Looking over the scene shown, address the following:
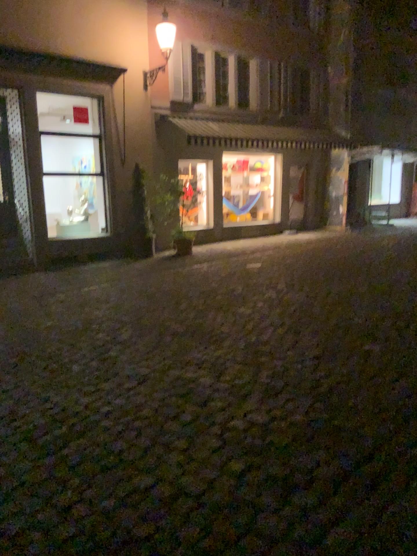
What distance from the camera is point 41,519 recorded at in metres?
2.21

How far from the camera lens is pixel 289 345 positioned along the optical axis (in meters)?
4.48

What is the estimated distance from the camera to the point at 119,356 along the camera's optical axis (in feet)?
14.7

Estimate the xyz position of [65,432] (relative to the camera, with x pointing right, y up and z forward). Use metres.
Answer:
(-0.95, -1.07, 3.08)

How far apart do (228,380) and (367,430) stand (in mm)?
1261

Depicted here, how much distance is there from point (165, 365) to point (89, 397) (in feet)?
2.63

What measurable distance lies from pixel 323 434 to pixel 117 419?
1399 millimetres

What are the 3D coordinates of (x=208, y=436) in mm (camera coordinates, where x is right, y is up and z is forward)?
(6, -1034, 2893)

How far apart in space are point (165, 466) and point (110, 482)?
1.00 feet

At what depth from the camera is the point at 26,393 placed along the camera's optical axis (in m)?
3.78

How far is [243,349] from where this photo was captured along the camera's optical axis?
4.47m

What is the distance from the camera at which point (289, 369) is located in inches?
153

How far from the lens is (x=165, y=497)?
2328 mm

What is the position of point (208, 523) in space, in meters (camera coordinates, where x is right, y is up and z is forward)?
(0.00, -1.16, 2.12)

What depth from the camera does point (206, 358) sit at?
4289 millimetres

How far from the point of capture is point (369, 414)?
2.99 m
